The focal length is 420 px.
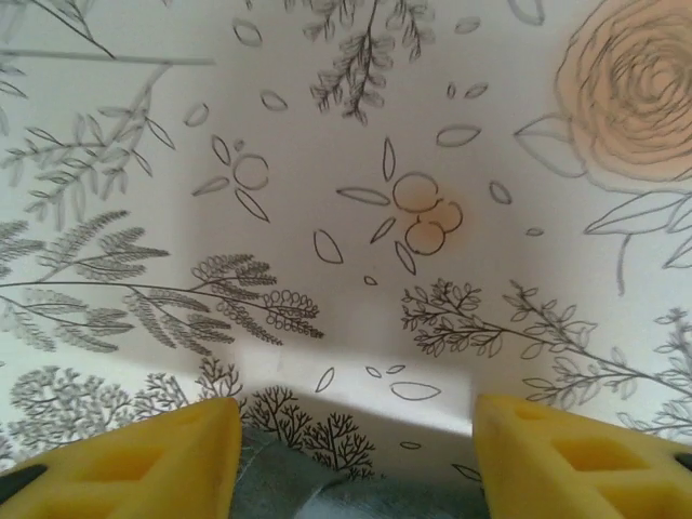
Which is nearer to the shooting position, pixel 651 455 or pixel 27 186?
pixel 651 455

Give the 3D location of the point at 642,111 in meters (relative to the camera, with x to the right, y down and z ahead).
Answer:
(0.057, -0.029, 0.082)

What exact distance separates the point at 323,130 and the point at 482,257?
0.144ft

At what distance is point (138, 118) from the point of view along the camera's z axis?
0.317ft

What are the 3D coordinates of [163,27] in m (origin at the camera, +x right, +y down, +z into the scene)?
(-0.041, -0.052, 0.092)

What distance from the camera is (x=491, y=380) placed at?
0.095 meters

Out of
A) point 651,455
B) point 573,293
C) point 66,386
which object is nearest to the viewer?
point 651,455

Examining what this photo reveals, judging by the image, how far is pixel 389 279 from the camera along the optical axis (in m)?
0.094

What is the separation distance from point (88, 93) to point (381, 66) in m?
0.069

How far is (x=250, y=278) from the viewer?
9.9 centimetres

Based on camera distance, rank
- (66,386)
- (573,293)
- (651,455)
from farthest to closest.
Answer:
(66,386), (573,293), (651,455)

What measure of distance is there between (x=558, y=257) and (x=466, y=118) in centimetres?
3.5

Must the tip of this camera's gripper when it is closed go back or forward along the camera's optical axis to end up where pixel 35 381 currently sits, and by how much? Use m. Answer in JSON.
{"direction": "forward", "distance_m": 0.019}

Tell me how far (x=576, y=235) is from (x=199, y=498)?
0.088 meters

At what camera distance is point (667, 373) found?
89 mm

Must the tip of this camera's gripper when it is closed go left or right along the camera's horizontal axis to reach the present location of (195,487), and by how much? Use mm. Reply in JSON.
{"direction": "left", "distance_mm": 28}

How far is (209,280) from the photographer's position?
10.1 cm

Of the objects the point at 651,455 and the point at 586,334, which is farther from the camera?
the point at 586,334

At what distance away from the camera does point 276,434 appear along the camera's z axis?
105mm

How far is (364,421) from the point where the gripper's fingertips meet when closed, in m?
0.008

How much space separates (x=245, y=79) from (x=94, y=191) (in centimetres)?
4.6

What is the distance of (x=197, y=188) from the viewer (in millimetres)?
97

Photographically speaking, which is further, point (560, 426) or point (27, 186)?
point (27, 186)

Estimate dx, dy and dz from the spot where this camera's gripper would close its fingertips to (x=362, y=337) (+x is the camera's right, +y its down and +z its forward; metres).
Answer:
(0.001, -0.016, 0.004)

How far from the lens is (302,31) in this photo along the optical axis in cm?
8.8

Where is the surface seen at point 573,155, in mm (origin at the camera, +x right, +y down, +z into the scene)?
(45, -21, 85)
